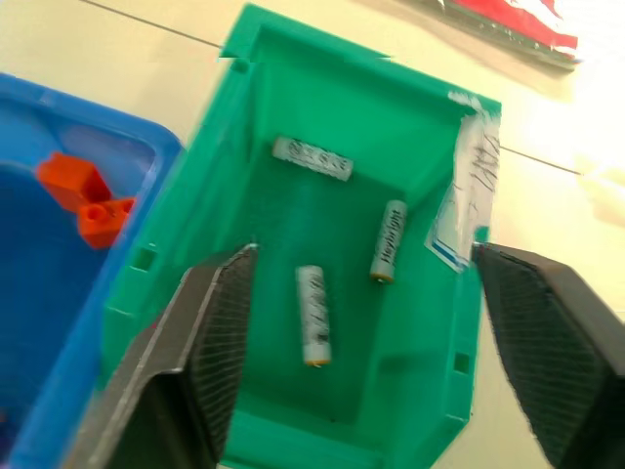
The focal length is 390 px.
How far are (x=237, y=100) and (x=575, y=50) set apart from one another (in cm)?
36.6

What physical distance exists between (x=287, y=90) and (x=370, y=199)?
0.086 m

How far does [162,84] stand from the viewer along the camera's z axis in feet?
0.814

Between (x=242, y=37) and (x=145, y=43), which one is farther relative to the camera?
(x=145, y=43)

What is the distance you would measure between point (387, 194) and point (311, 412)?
0.457 feet

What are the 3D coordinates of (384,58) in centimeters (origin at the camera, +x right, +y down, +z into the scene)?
(3.6, -8.4, 18.3)

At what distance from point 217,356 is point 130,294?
68mm

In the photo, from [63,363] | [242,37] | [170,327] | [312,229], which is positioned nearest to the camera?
[170,327]

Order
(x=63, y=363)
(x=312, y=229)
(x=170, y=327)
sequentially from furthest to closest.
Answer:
(x=312, y=229), (x=63, y=363), (x=170, y=327)

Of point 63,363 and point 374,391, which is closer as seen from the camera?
point 63,363

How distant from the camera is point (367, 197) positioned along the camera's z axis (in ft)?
0.819

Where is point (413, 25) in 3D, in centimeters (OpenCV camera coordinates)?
(8.9, -17.5, 32.1)

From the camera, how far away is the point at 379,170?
0.246 metres

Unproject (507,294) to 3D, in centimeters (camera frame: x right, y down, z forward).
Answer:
(4.4, 1.3, 8.4)

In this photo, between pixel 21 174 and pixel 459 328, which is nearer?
pixel 459 328

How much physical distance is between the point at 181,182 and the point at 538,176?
0.904 ft

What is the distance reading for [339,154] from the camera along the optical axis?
24.5 centimetres

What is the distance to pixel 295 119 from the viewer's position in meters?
0.229

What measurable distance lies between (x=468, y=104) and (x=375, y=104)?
4.5 centimetres

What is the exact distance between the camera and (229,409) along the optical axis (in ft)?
0.237

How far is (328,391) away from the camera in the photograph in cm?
20.2

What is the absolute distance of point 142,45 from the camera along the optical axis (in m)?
0.260

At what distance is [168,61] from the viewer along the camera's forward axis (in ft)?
0.844
